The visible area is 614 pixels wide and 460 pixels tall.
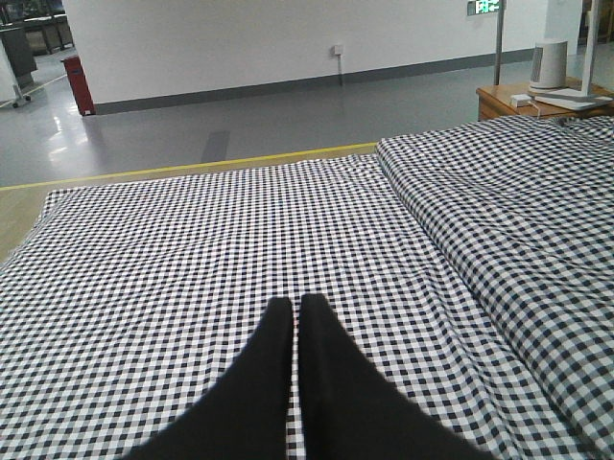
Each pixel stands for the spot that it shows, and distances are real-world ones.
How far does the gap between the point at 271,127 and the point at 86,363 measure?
2.91 metres

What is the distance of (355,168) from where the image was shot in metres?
1.37

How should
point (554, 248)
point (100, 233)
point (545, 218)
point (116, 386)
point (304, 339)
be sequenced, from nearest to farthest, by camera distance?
point (304, 339) < point (116, 386) < point (554, 248) < point (545, 218) < point (100, 233)

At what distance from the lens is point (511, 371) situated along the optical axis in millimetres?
655

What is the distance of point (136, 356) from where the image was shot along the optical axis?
2.514 feet

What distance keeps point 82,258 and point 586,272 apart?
99.4 centimetres

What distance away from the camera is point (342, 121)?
348.3 centimetres

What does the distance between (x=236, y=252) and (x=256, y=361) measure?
3.127ft

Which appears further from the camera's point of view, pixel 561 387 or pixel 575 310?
pixel 575 310

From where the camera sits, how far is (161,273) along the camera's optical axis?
3.247ft

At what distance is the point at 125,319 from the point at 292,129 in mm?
2704

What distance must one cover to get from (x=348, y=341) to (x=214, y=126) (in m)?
3.78

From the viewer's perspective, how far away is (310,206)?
1.19 metres

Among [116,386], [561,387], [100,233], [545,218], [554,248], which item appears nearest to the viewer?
[561,387]

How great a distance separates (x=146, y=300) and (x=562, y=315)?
692 mm

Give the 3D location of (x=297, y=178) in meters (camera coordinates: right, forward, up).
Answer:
(0.005, 1.361, 0.092)

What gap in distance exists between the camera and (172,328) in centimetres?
82.3

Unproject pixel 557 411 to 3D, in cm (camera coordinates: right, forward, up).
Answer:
(31.8, 58.4, -24.5)

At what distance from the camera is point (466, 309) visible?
77.7cm

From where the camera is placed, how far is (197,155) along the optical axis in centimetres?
317.5

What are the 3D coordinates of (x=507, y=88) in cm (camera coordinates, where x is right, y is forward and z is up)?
(85.1, 192.4, 49.2)

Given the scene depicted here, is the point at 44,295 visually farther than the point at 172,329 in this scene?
Yes

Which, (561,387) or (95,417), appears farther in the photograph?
(95,417)
